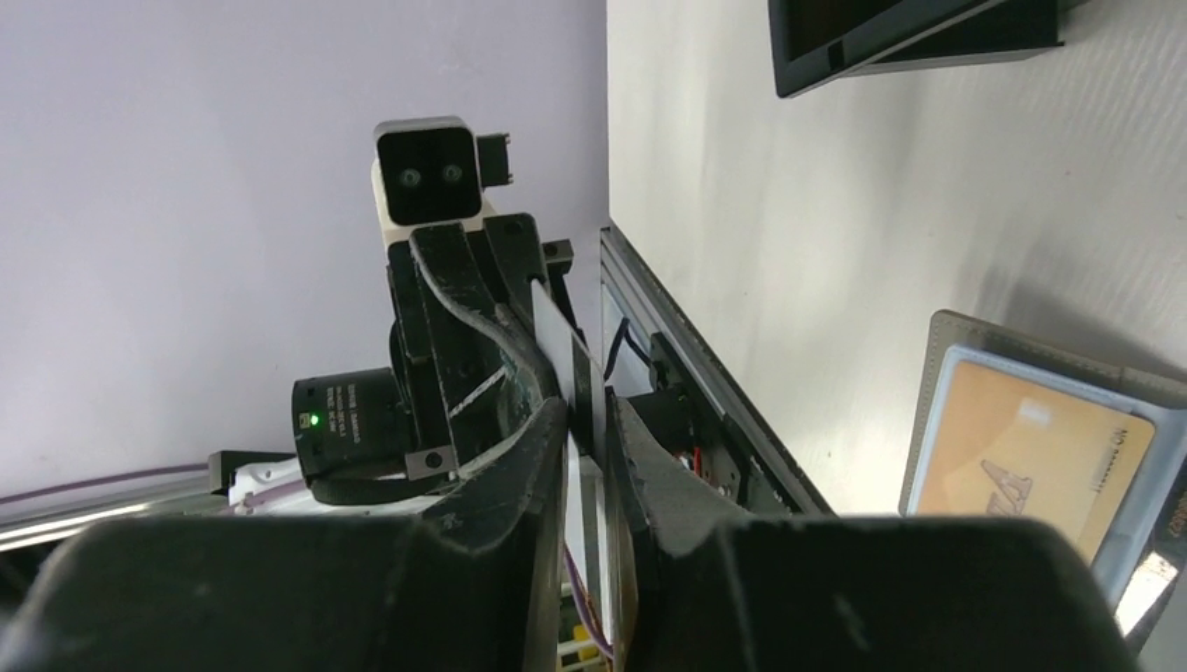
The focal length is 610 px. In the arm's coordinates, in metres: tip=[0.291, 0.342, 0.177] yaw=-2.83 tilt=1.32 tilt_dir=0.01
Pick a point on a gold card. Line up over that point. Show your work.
Gold card: pixel (1036, 451)
Spot straight below the gripper: (1109, 312)
Gap right in the image: about 0.013 m (measured parallel to the ground, though from here the point appears left of the landing spot)
Gap up in the image: about -0.042 m
Image right, in the arm's axes = (cos(yaw), sin(yaw)) = (cos(-2.83), sin(-2.83)) = (-0.952, -0.307)
Image up, in the arm's axes = (-sin(yaw), cos(yaw)) = (0.307, -0.952)
Move = gap right * image right + gap up * image up = 0.013 * (-0.952, -0.307) + (-0.042) * (0.307, -0.952) = (-0.025, 0.036) m
New position = tip + move = (0.291, 0.342) + (-0.025, 0.036) = (0.266, 0.378) m
Distance to move = sqrt((-0.025)^2 + 0.036^2) = 0.044 m
Lined up before moving (within 0.02 m)? 0.044 >= 0.02, so no
